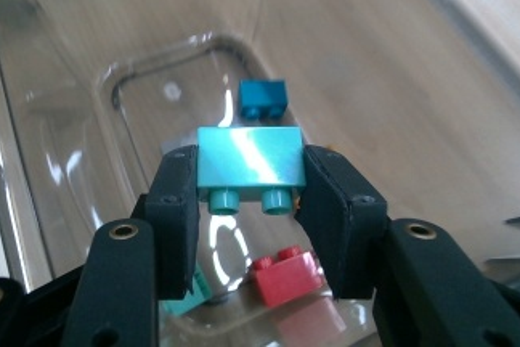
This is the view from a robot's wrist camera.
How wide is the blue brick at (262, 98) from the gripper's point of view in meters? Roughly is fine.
0.03m
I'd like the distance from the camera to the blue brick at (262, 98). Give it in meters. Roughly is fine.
0.23m
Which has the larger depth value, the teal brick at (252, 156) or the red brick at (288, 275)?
the red brick
